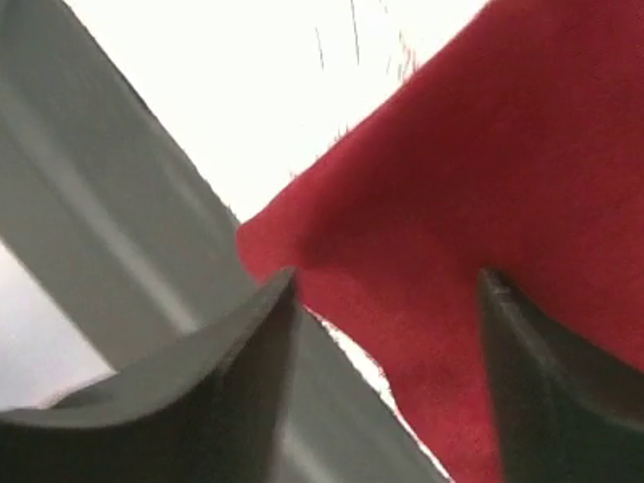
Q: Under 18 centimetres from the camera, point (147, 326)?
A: No.
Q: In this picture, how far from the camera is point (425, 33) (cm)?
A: About 12.7 centimetres.
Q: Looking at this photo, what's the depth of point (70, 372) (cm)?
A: About 30.6 centimetres.
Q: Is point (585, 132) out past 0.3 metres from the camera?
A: No.
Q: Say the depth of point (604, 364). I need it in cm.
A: About 8.6 centimetres.
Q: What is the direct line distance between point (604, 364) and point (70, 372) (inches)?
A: About 10.7 inches.
